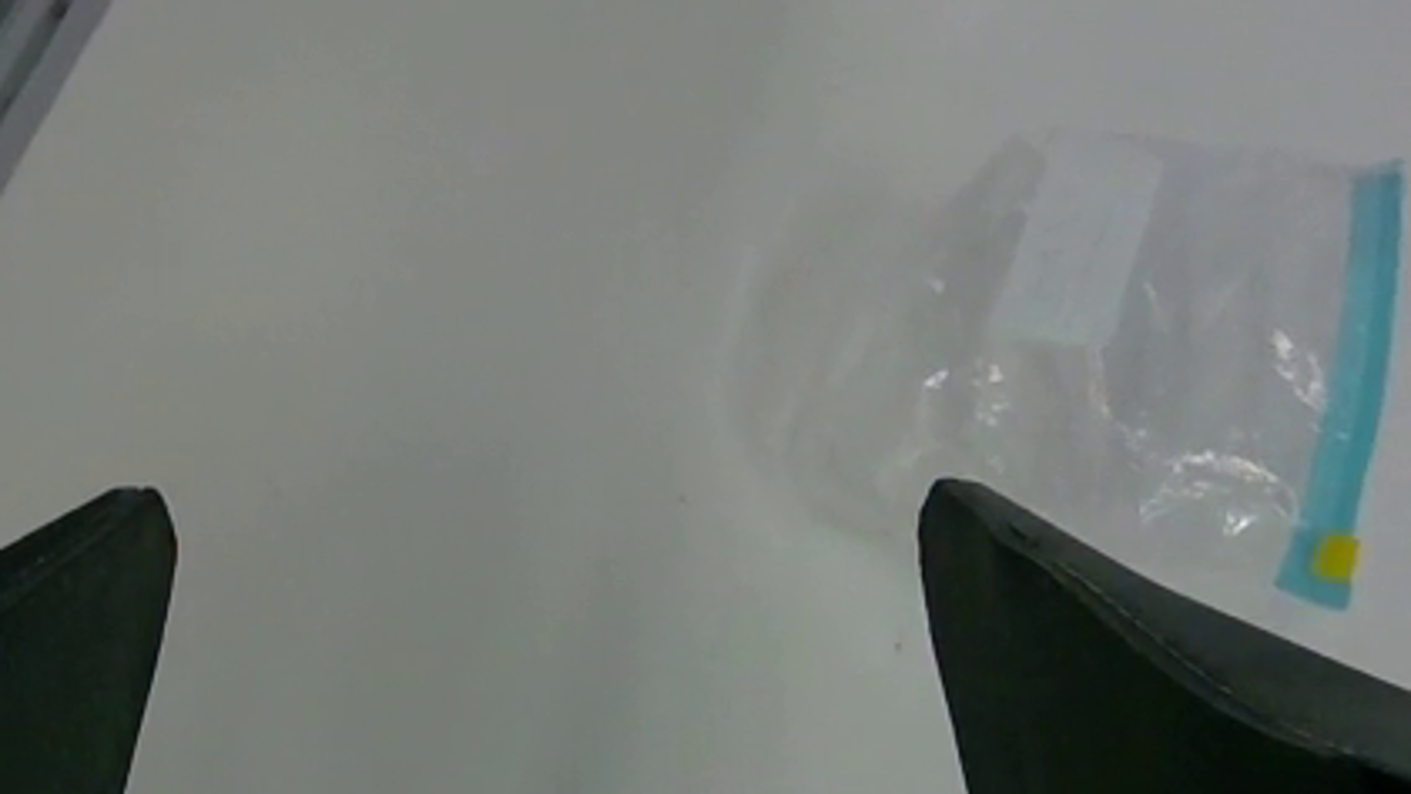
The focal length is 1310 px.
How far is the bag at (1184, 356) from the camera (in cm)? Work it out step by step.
Physical size ≈ 19.8 cm
Edges: (865, 304), (1381, 389)
Size in pixels = √((1381 − 865)² + (389 − 304)²) = 523 px
Depth = focal length × physical size ÷ size in pixels = 1310 × 19.8 ÷ 523 = 49.6 cm
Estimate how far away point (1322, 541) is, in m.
0.467
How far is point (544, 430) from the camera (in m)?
0.459
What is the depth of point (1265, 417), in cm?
49.0
